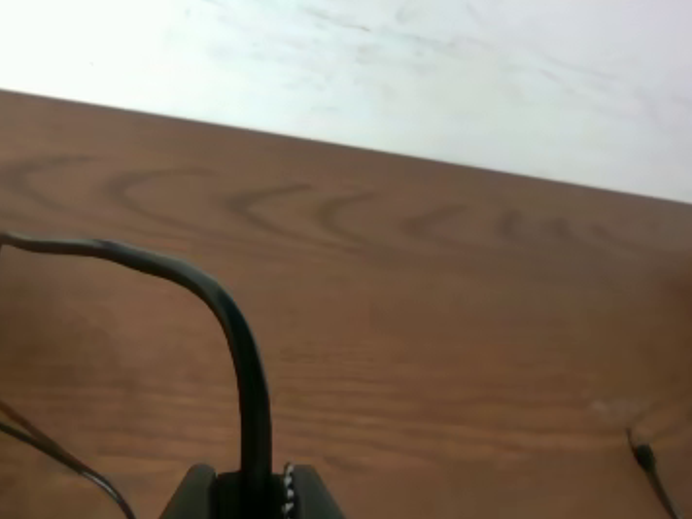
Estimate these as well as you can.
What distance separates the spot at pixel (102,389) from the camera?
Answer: The camera is 16.7 in from the spot at pixel (102,389).
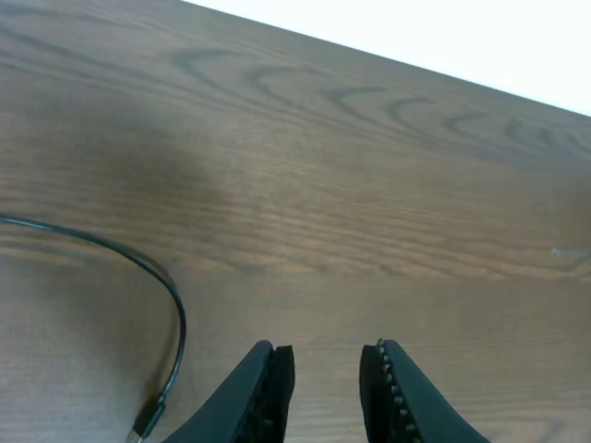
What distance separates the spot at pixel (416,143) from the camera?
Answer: The camera is 22.3 in from the spot at pixel (416,143).
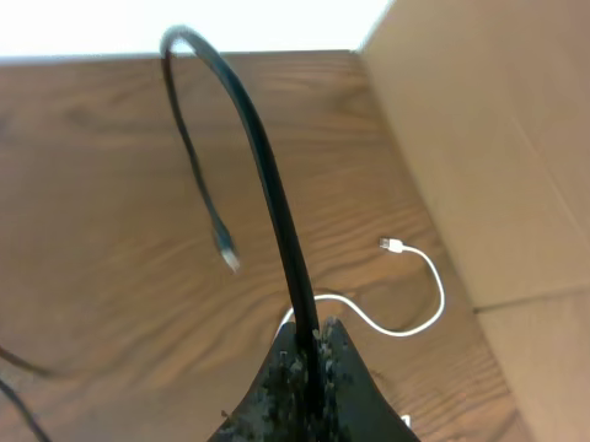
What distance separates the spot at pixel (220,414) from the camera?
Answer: The camera is 14.3 in from the spot at pixel (220,414).
